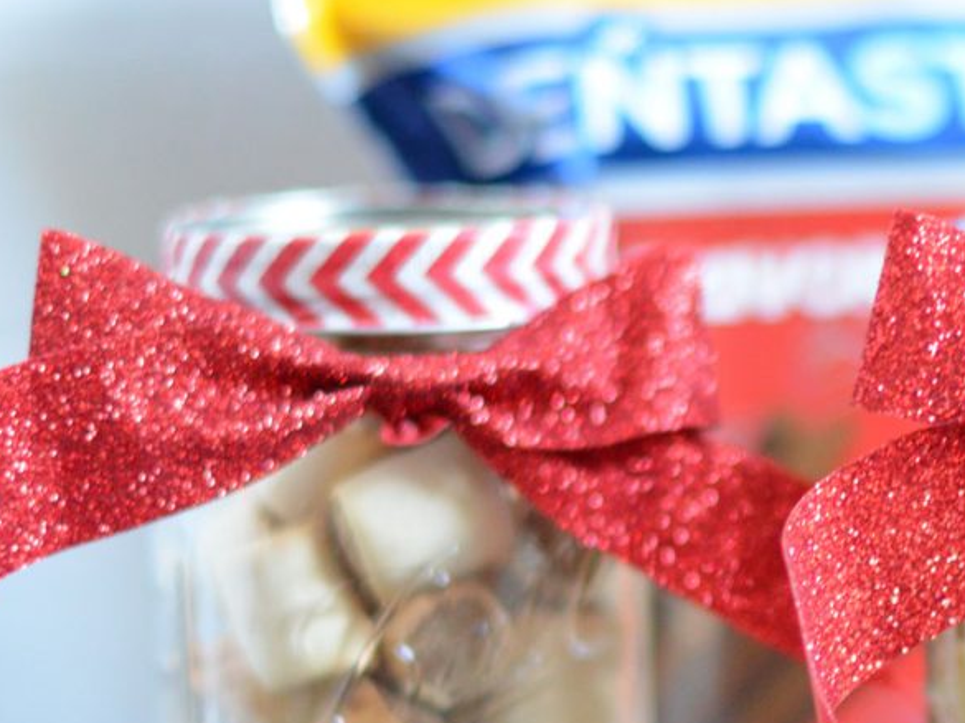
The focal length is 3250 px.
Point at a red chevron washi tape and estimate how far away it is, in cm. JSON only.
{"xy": [391, 259], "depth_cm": 49.9}
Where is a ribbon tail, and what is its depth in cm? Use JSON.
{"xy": [947, 540], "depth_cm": 47.4}
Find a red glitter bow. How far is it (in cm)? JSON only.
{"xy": [277, 396], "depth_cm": 49.5}
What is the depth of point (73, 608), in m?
0.656
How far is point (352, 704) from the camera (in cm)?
51.0
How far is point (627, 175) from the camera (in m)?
0.575
